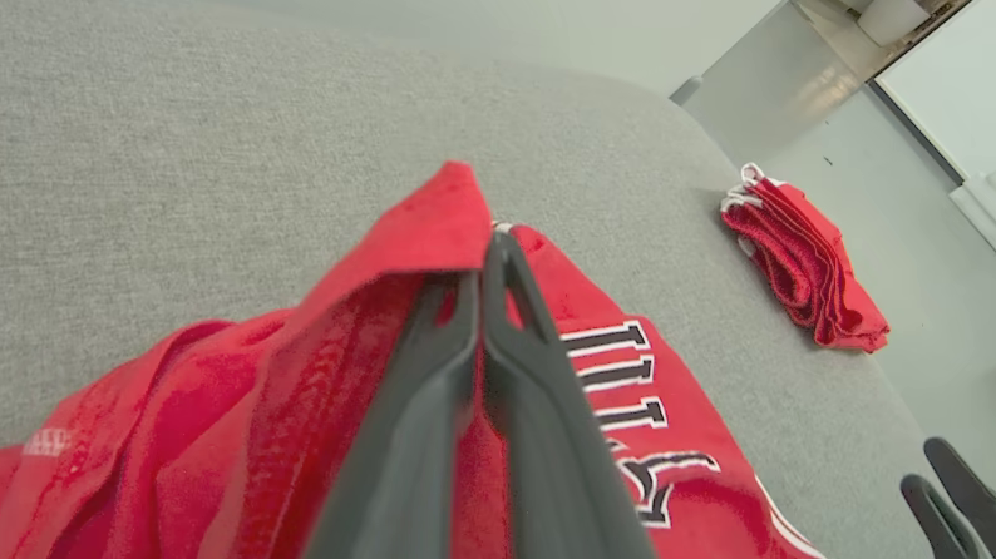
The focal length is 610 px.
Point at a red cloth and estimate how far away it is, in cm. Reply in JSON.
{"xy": [792, 242], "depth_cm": 48.2}
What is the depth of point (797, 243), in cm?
48.0
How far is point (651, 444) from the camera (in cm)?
24.9
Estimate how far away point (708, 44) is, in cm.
112.1
